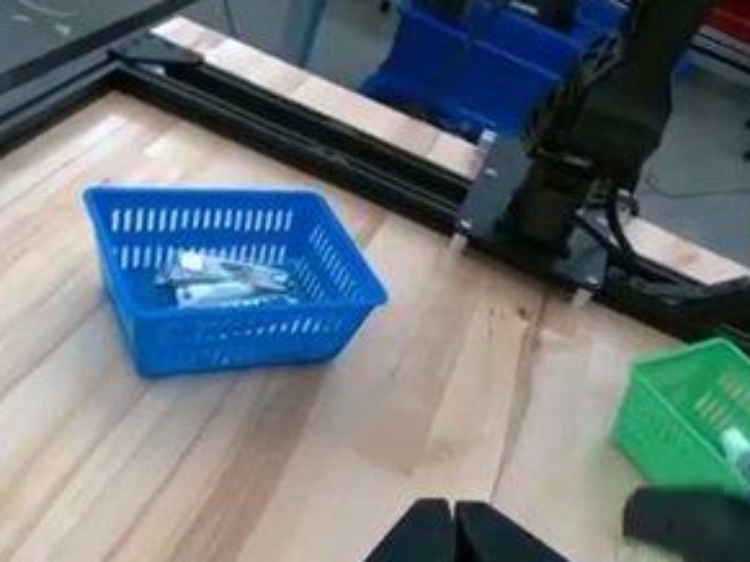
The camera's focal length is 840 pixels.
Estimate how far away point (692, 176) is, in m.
3.289
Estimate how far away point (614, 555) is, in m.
0.479
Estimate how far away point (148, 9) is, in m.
2.856
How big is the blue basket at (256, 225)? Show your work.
True span: about 15.6 cm
Opposite edges: (106, 282), (380, 282)
Span in pixels = 380 - 106 = 274 px
